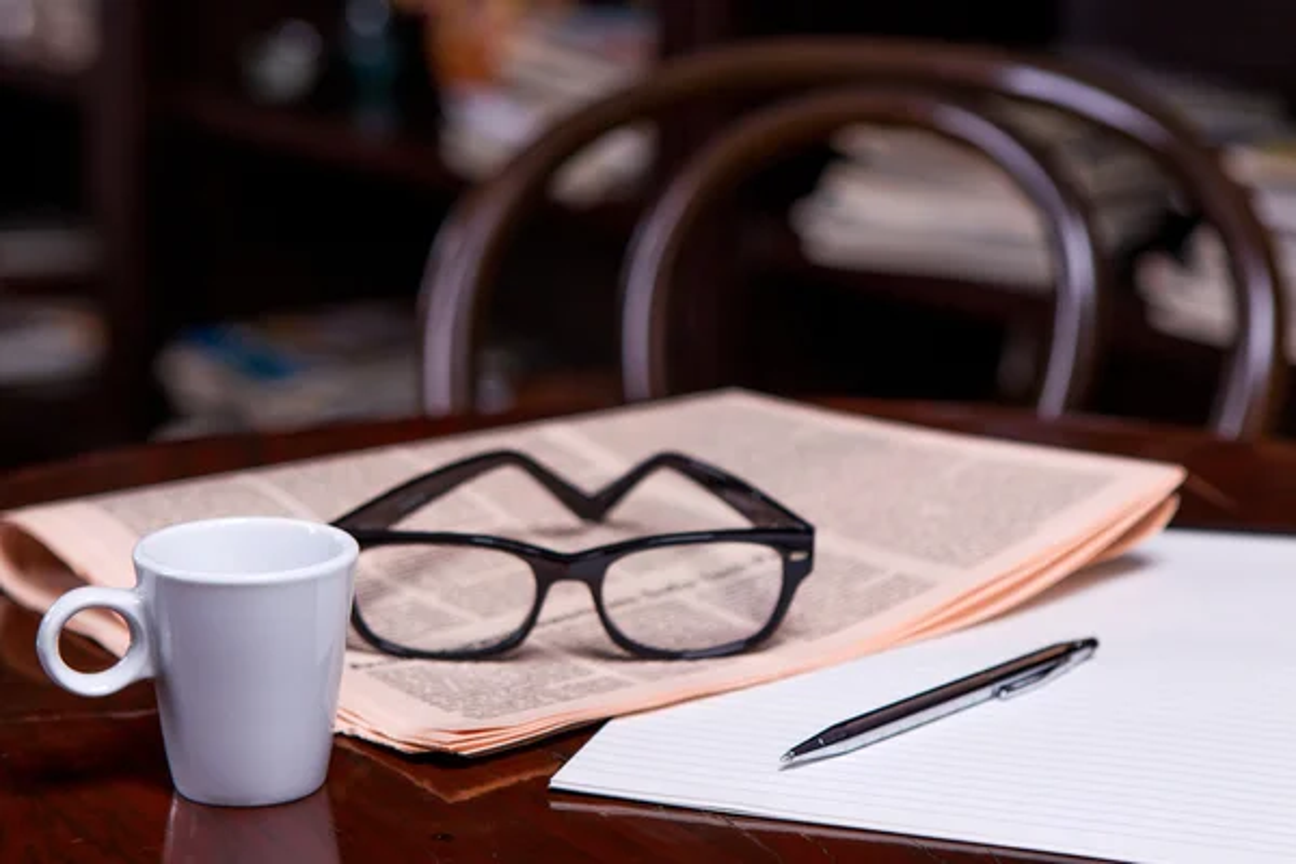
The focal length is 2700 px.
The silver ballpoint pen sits 75 centimeters from the camera.
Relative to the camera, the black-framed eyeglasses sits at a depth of 84 centimeters.
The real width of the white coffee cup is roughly 7 centimeters.
